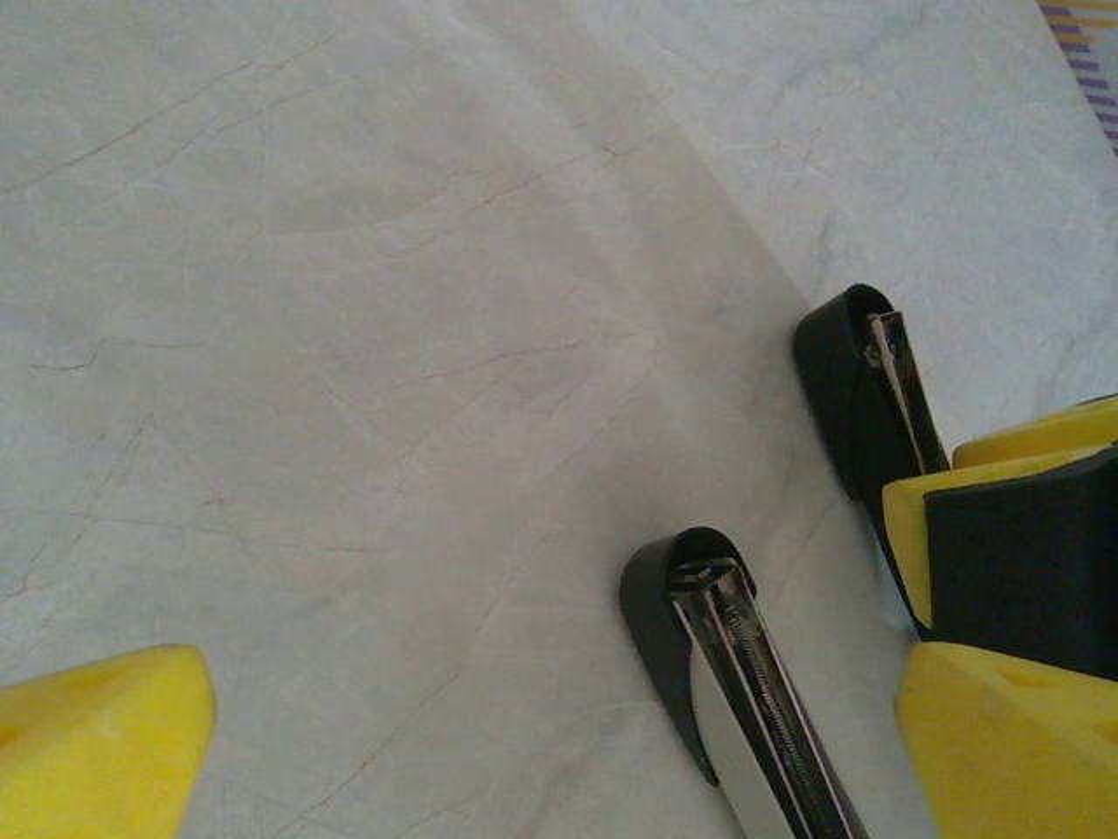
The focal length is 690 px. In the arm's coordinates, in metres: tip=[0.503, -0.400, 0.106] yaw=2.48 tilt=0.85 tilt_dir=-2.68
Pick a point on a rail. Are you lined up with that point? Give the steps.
Rail: pixel (752, 684)
Spot straight below the gripper: (407, 660)
Error right in the picture ≈ 0.077 m
Error up in the picture ≈ -0.007 m
Picture right, in the arm's axes = (cos(yaw), sin(yaw)) = (cos(2.48), sin(2.48)) = (-0.789, 0.614)
Picture up, in the arm's axes = (-sin(yaw), cos(yaw)) = (-0.614, -0.789)
Move = error right × picture right + error up × picture up = 0.077 × (-0.789, 0.614) + (-0.007) × (-0.614, -0.789) = (-0.056, 0.053) m
New position = tip + move = (0.503, -0.400) + (-0.056, 0.053) = (0.447, -0.347) m
Distance to move = √((-0.056)² + 0.053²) = 0.077 m
Lined up (within 0.02 m)? 0.077 ≥ 0.02, so no
